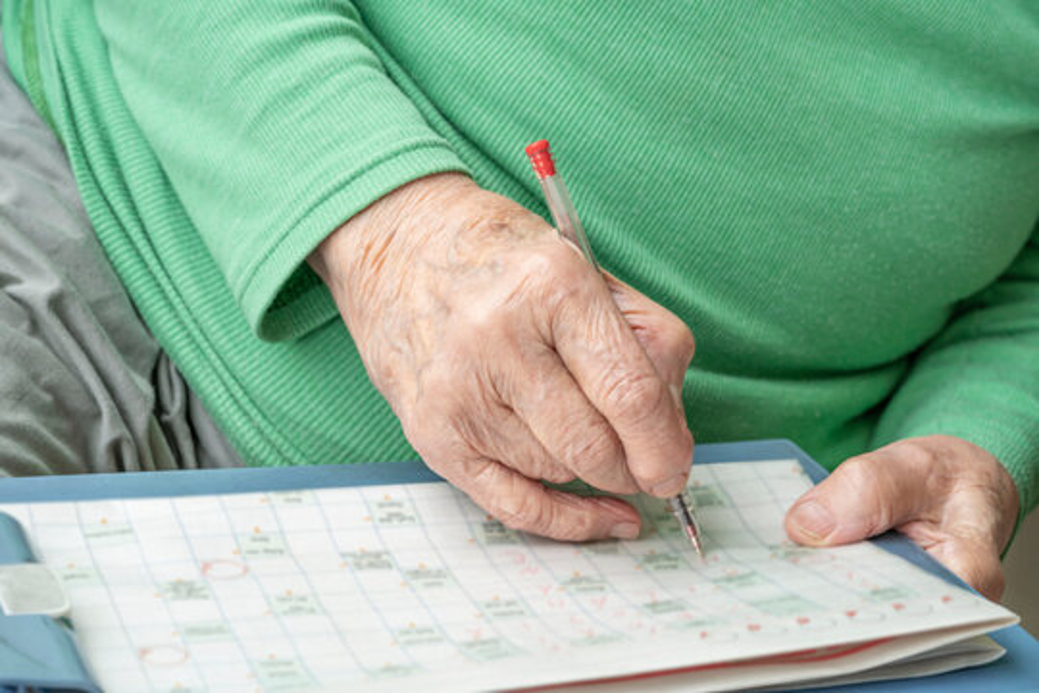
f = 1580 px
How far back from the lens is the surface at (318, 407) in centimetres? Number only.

55.5

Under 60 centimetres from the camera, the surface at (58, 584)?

Yes.

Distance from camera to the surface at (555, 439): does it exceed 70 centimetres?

No.

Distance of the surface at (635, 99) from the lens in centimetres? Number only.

55.2

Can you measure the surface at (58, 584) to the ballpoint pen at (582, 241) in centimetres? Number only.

18.3

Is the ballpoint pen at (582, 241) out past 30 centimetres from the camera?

Yes.

